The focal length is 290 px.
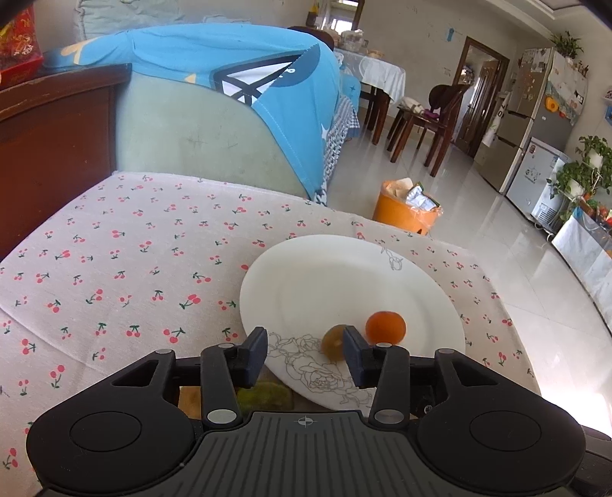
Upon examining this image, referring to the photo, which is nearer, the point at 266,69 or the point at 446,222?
the point at 266,69

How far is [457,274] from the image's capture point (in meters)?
0.339

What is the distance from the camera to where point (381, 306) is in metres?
0.258

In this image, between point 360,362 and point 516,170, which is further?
point 516,170

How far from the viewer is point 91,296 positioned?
0.188m

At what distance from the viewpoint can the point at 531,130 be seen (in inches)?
75.03

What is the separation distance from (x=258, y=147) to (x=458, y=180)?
2.479 meters

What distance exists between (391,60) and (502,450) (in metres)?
4.749

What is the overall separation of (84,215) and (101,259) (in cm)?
9.2

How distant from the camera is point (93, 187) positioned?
305 mm

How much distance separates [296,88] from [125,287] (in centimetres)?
27.9

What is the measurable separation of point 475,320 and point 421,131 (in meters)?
3.232

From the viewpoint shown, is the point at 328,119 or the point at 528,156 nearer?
the point at 328,119

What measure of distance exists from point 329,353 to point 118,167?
42.3 cm

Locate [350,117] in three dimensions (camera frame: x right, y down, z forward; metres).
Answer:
(0.260, -0.885, 1.544)

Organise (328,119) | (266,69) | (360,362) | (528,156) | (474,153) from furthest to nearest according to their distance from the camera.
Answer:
(474,153) > (528,156) > (328,119) > (266,69) > (360,362)

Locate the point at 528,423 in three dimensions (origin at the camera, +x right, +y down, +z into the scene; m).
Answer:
(0.054, 0.039, 0.046)

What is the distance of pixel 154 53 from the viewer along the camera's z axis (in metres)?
0.264

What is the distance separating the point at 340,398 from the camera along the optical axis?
16.9 centimetres

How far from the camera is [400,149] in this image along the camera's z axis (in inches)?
74.10

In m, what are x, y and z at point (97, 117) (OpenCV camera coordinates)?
(-0.289, -0.204, 0.276)

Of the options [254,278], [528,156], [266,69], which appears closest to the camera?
[254,278]

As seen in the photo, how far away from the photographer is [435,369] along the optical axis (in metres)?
0.085
